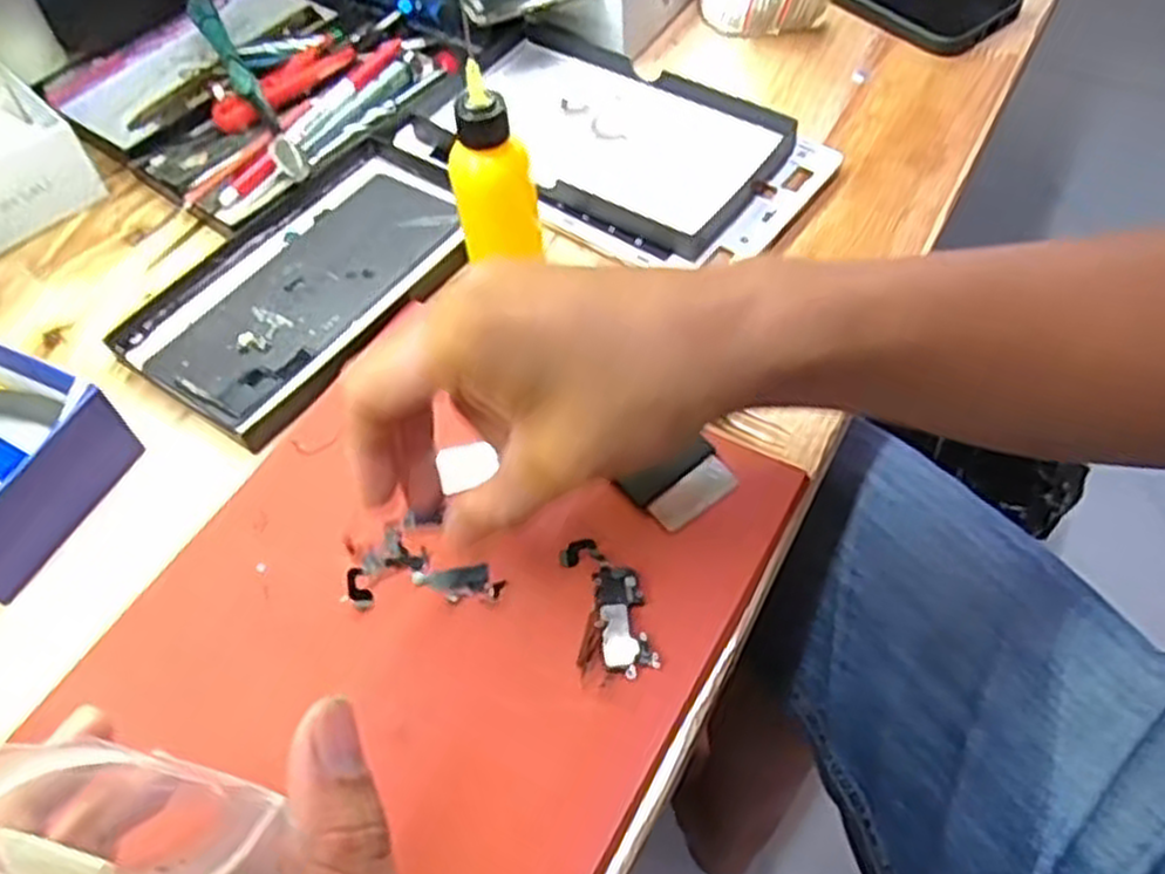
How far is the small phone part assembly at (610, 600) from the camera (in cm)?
32.7
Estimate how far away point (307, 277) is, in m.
0.436
